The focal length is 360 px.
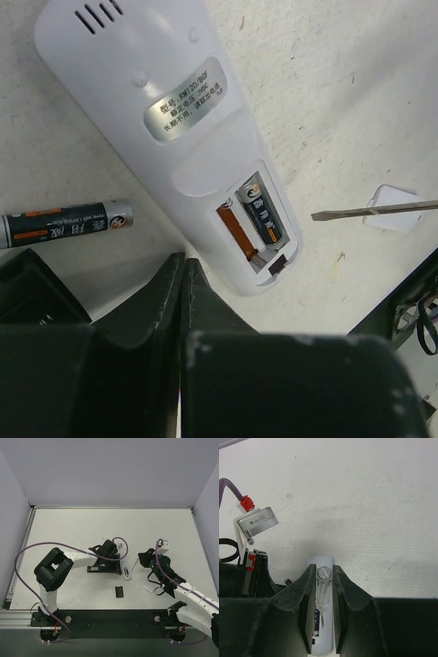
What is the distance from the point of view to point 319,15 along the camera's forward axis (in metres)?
0.141

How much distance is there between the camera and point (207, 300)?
0.096 m

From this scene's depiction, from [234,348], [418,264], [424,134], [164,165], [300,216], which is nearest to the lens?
[234,348]

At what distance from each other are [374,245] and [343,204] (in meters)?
0.070

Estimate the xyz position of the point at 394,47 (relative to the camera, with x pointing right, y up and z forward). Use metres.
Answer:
(0.084, 0.083, 0.177)

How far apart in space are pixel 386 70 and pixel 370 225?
101mm

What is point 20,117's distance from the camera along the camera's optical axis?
3.69 inches

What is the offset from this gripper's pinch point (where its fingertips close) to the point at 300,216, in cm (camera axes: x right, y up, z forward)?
(5.7, 2.0, 4.4)

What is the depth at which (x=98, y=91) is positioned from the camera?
3.47 inches

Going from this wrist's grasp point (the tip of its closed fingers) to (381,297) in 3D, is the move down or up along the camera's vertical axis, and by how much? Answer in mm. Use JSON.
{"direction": "down", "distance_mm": 50}

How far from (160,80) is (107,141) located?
31 mm

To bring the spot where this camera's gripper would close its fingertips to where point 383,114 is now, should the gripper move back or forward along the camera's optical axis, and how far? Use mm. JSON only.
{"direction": "forward", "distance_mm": 48}

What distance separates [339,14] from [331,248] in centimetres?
13.0

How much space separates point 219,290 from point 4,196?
109 mm

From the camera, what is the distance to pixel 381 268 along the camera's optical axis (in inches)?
11.49

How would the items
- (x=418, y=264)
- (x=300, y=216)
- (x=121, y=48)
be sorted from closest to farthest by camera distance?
(x=121, y=48) → (x=300, y=216) → (x=418, y=264)

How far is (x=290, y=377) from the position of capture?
0.102 ft

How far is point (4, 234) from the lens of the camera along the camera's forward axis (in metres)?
0.097

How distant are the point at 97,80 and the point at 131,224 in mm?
51

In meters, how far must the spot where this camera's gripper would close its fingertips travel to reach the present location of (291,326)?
0.126

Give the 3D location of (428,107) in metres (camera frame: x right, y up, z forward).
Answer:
(0.125, 0.067, 0.222)

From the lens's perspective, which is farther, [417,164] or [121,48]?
[417,164]

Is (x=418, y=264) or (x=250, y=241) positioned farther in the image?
(x=418, y=264)

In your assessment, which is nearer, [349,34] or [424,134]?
[349,34]

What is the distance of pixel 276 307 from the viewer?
0.219 meters

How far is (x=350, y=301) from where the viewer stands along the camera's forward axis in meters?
0.284

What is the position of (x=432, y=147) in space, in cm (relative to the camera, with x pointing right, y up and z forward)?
(14.3, 4.8, 24.8)
